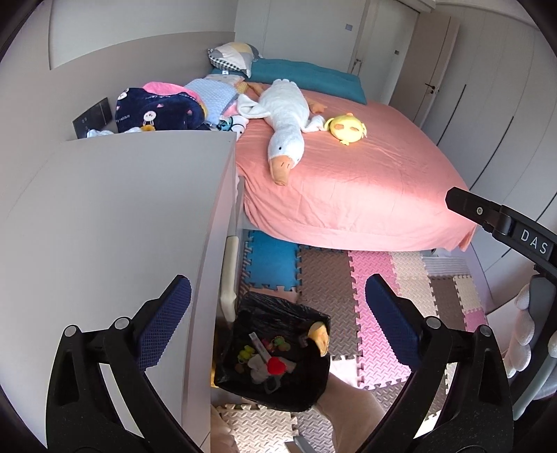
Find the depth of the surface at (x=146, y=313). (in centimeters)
approximately 7.1 centimeters
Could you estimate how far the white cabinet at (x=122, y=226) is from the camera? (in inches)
approximately 8.3 inches
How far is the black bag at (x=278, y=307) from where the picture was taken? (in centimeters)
approximately 72.3 centimeters
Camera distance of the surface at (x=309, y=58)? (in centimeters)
approximately 218.3 centimeters
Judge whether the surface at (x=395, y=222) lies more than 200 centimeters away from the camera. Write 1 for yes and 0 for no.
0
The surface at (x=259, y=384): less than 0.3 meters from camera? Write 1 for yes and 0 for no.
0
